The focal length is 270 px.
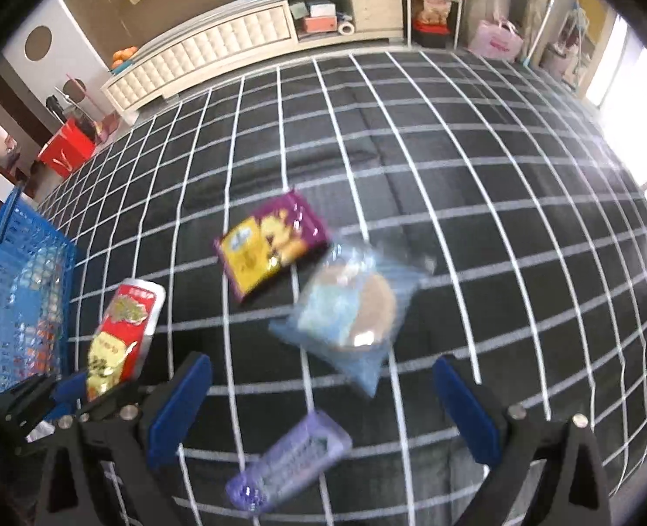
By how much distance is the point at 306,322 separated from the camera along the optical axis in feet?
0.46

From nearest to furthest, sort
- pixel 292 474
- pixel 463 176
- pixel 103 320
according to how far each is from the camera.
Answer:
pixel 292 474 → pixel 103 320 → pixel 463 176

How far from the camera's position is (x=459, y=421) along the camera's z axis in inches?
2.85

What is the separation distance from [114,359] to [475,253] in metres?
0.25

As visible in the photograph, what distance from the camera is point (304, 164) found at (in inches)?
8.30

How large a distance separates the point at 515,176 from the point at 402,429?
0.22 m

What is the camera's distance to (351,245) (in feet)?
0.50

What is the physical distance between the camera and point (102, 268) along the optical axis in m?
0.21

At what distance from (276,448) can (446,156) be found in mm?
243

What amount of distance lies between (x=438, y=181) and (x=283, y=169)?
0.410ft

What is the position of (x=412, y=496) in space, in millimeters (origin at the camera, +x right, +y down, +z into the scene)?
(54, 138, 107)

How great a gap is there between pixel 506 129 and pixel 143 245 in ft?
1.23

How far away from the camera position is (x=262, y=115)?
0.824 ft

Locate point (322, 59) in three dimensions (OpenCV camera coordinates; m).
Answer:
(-0.001, -0.285, 0.293)

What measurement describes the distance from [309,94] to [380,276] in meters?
0.23

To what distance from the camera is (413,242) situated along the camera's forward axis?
170mm

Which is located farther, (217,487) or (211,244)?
(211,244)

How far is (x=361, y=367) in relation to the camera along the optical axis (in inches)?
5.31

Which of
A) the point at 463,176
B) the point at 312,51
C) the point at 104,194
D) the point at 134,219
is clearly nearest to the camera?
the point at 463,176

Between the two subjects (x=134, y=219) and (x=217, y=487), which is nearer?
(x=217, y=487)

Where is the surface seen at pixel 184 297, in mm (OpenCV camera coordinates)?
(-104, 24, 181)

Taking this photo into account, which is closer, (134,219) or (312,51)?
(134,219)

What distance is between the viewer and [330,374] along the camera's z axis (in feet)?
0.48
